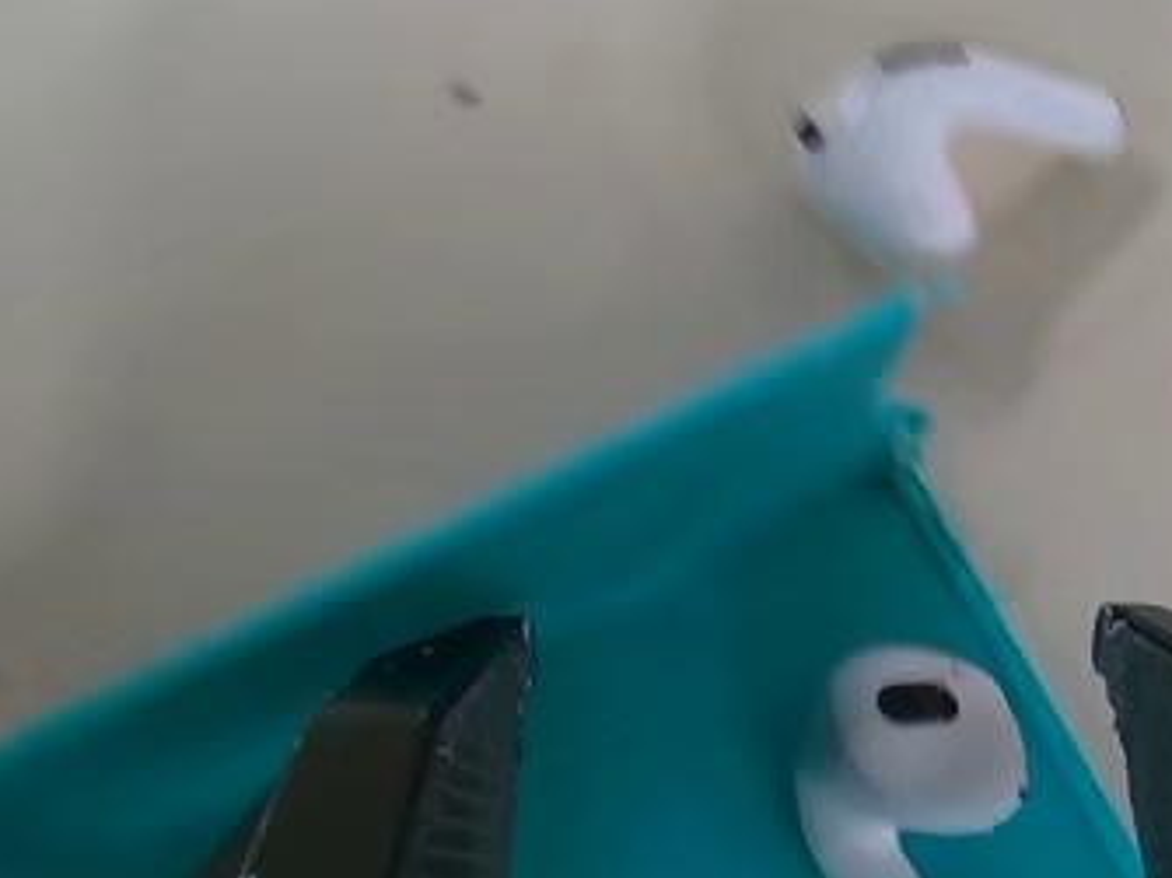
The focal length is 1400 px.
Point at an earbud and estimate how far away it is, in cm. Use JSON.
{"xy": [883, 180], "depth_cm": 13.4}
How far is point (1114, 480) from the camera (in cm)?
12.8
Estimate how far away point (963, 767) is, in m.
0.10
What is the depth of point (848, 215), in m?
0.13
